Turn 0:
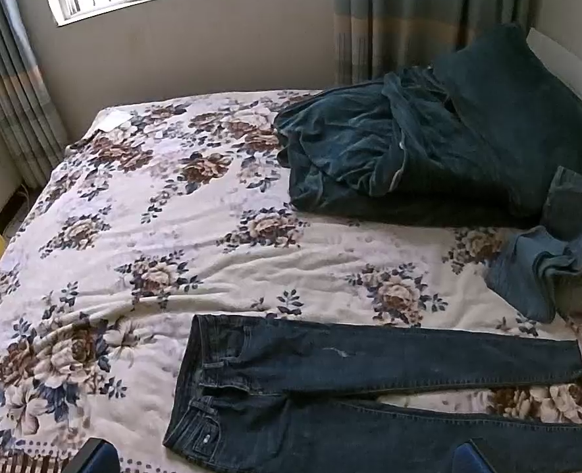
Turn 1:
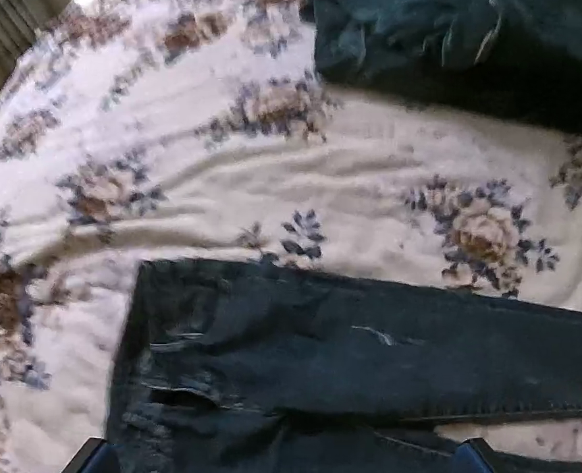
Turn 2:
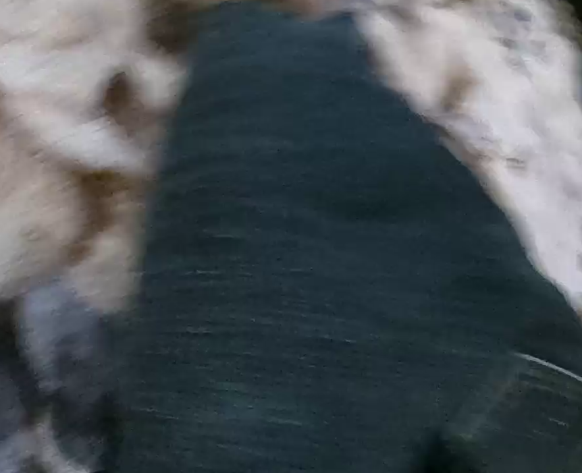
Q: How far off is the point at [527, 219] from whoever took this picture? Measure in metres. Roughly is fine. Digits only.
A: 0.25
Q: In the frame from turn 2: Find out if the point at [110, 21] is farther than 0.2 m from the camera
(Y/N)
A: N
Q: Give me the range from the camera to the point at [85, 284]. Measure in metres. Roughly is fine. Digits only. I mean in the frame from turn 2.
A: 0.10
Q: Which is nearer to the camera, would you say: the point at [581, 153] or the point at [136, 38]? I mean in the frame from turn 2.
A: point at [136, 38]
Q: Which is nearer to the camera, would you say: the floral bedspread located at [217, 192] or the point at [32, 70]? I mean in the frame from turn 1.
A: floral bedspread located at [217, 192]
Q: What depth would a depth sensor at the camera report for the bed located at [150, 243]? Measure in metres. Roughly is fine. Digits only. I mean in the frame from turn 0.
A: 1.09
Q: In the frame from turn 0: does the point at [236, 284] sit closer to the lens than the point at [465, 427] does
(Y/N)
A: N
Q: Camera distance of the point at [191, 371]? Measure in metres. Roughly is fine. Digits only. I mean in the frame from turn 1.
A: 0.46
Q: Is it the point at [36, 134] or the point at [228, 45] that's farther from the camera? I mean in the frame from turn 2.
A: point at [228, 45]
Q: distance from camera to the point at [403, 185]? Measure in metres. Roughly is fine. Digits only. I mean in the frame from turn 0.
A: 1.03
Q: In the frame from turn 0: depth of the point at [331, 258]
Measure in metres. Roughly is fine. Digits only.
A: 1.01
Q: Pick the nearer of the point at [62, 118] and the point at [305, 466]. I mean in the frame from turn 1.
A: point at [305, 466]
